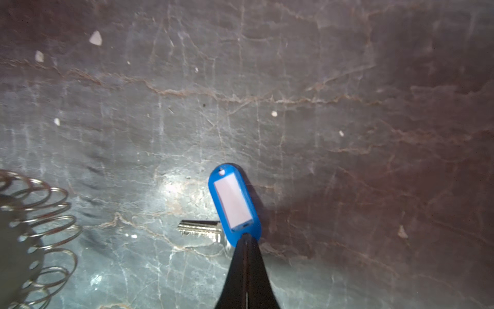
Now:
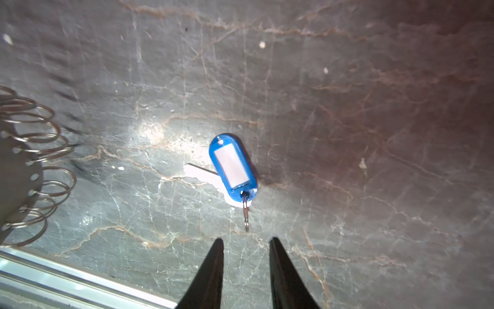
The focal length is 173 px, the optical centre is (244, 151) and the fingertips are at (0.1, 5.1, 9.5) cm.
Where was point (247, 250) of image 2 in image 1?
out of view
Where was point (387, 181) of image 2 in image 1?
[440, 255]
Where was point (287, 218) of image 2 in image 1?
[318, 301]
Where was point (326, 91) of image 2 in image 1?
[345, 153]
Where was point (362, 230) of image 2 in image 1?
out of view
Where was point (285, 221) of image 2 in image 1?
[315, 305]
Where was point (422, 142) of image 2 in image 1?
[473, 206]
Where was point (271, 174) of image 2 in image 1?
[292, 244]
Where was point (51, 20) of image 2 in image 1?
[93, 105]
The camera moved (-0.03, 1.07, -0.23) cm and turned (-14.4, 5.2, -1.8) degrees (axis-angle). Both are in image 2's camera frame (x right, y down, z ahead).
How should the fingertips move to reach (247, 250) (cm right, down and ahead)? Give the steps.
Match in image 1: out of view, so can't triangulate
Estimated depth ≈ 14.6 cm
Right of the camera ≈ 0.3 cm
Down from the camera ≈ 7.8 cm
From the fingertips = (right, down, depth) - fingertips = (0.3, 7.8, 14.6) - (0.1, 5.1, 9.5) = (0.2, 2.7, 5.1) cm
Between the fingers? no
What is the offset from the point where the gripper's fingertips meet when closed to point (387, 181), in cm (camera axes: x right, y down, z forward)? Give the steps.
Match in image 1: (440, 255)
Lens distortion: small, but non-square pixels can throw off triangulation
Estimated depth ≈ 11.7 cm
Right of the camera = (x - centre x) × depth / focal length = (387 - 244) × 11.7 / 173 = 9.7 cm
Down from the camera = (y - centre y) × depth / focal length = (181 - 151) × 11.7 / 173 = 2.0 cm
From the fingertips = (right, down, depth) - fingertips = (9.7, 2.0, 11.7) - (0.1, 5.1, 9.5) = (9.6, -3.1, 2.2) cm
Between the fingers? no
